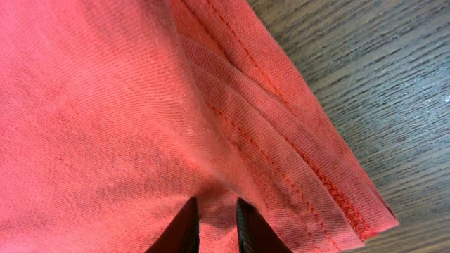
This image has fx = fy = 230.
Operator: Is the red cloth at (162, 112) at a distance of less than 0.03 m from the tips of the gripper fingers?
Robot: No
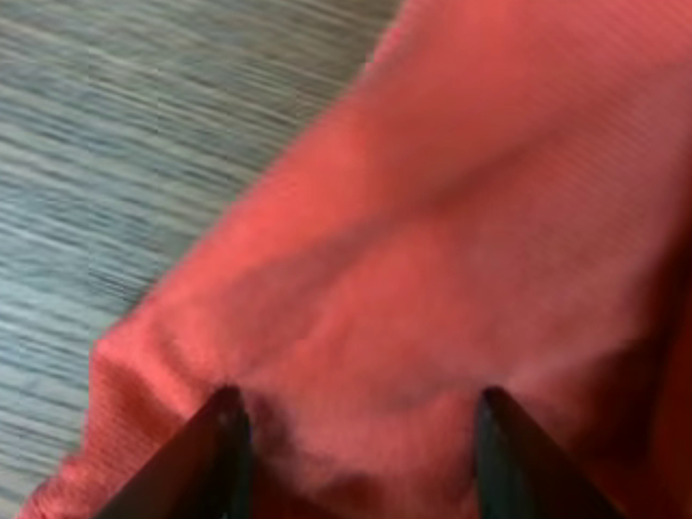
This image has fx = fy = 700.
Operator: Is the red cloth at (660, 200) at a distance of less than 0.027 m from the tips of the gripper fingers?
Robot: No
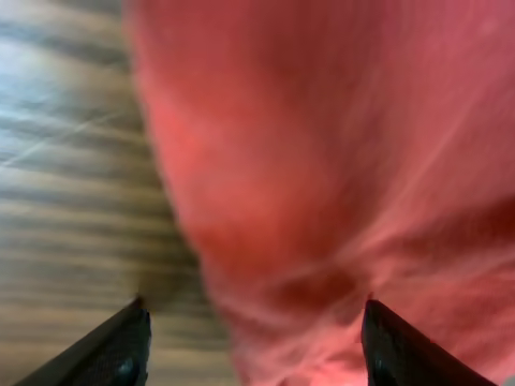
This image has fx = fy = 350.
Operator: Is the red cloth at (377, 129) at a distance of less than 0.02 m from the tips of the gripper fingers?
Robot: No
